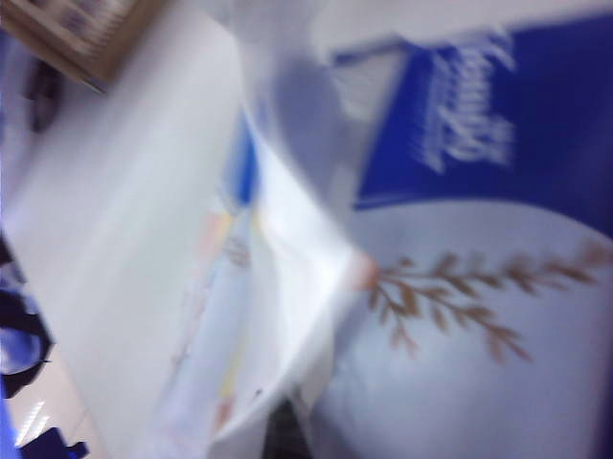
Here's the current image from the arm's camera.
Estimate the distance that separates the surface at <138, 134> and the surface at <103, 70>. Use inches.
3.9 in
From the camera, how far is the surface at <103, 70>? Use inches.
14.6 in
Does the camera see the surface at <85, 392> from a shorter distance than the surface at <57, 323>?
yep
The surface at <85, 392> from the surface at <57, 323>, distance? Use inches.
2.8 in
Note to self: check how much farther the surface at <138, 134> is from the camera than the surface at <241, 203>. Use inches.
3.9 in
Give me the range from the camera to the surface at <178, 445>. Use inches.
7.6 in
